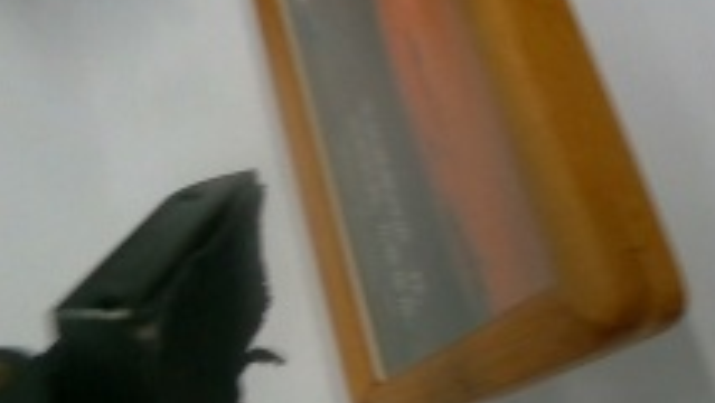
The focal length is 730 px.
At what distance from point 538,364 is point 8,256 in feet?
0.605

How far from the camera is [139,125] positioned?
0.262 metres

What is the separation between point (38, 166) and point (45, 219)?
20 millimetres

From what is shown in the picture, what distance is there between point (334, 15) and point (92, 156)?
102 mm

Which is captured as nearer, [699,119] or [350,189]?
[350,189]

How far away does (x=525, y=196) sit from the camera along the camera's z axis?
134 mm

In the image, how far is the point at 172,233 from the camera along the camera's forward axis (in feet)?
0.267

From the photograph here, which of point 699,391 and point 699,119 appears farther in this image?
point 699,119

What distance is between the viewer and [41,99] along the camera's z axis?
267mm

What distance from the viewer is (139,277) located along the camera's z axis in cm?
7.3

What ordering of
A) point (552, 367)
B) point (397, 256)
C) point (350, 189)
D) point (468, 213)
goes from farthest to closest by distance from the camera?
point (350, 189) > point (397, 256) > point (468, 213) > point (552, 367)

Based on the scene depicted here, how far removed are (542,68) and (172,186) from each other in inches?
6.21

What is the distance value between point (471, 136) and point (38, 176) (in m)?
0.167

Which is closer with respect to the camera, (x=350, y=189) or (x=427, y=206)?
(x=427, y=206)

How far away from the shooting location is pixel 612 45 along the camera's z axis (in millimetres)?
264

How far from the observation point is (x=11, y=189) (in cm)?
25.7

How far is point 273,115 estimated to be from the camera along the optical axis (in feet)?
0.856

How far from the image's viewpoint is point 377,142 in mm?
196

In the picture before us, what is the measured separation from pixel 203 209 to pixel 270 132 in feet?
0.572

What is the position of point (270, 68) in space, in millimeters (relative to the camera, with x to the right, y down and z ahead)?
(-29, -46, 256)

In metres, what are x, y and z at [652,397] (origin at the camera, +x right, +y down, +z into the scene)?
(0.093, 0.062, 0.222)

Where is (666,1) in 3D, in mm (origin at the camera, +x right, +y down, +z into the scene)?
(120, -78, 270)

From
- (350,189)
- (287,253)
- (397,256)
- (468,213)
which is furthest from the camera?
(287,253)
